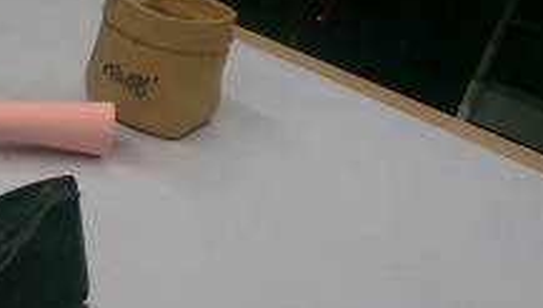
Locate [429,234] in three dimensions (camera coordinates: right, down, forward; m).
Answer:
(0.091, 0.046, 0.309)

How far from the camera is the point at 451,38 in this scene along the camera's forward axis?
1.677 metres

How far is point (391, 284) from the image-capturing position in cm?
26.2

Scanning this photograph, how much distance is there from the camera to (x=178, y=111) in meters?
0.331

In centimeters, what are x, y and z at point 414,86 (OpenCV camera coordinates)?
(47.4, -22.3, 178.8)

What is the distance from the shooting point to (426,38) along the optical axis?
1725 mm

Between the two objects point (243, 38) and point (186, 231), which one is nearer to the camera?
point (186, 231)

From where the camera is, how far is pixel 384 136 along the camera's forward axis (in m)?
0.417

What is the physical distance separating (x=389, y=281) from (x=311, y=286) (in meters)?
0.042

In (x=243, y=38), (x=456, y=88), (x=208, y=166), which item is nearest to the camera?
(x=208, y=166)

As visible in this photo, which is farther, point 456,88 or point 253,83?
point 456,88

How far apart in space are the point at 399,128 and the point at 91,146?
0.811 feet

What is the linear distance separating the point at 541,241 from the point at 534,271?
39 mm

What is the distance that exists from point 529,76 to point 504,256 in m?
1.487

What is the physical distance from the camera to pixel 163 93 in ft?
1.060

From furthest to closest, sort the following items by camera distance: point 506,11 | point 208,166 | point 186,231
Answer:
point 506,11, point 208,166, point 186,231

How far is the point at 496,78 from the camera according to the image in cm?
165.7

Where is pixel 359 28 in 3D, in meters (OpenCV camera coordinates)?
(0.303, -0.430, 1.868)

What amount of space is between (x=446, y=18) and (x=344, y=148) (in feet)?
4.725

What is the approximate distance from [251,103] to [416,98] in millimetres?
1479

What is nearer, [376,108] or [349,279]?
[349,279]

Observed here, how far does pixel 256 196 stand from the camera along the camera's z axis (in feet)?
0.999

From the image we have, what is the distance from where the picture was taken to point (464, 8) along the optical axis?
1.630 metres
